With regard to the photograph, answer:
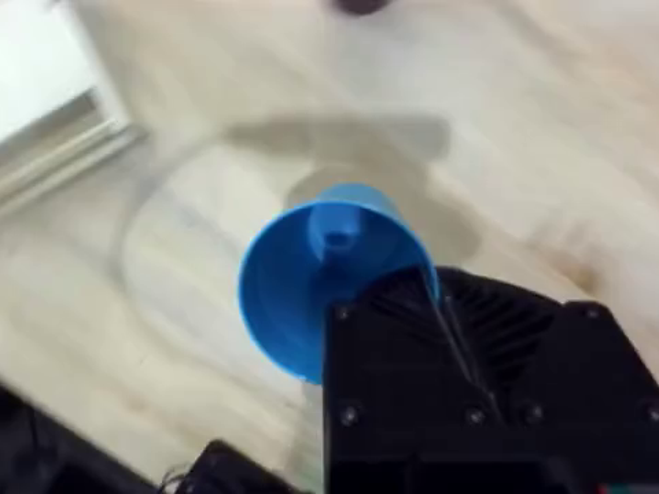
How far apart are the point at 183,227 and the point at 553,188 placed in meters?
0.30

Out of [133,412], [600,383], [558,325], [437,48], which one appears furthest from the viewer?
[133,412]

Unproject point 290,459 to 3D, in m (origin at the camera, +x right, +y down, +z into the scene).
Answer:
(-0.035, 0.187, 0.439)

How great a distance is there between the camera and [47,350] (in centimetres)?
42.5

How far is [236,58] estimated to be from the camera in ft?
1.29

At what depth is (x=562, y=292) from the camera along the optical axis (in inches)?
16.59

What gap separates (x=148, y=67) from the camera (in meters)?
0.39

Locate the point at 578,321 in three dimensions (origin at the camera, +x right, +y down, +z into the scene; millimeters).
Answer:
(76, 23, 156)

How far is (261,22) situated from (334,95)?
0.08 m

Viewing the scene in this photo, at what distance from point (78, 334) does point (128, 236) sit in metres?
0.10

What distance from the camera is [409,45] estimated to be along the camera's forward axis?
39.3 cm

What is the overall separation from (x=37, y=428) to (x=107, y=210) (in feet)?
4.12

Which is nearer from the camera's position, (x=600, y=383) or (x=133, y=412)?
(x=600, y=383)

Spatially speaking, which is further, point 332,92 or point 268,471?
point 268,471

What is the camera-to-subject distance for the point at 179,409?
1.418 ft

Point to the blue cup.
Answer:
[323,275]

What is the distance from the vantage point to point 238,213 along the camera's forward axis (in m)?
0.41

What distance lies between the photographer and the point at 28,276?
416 mm
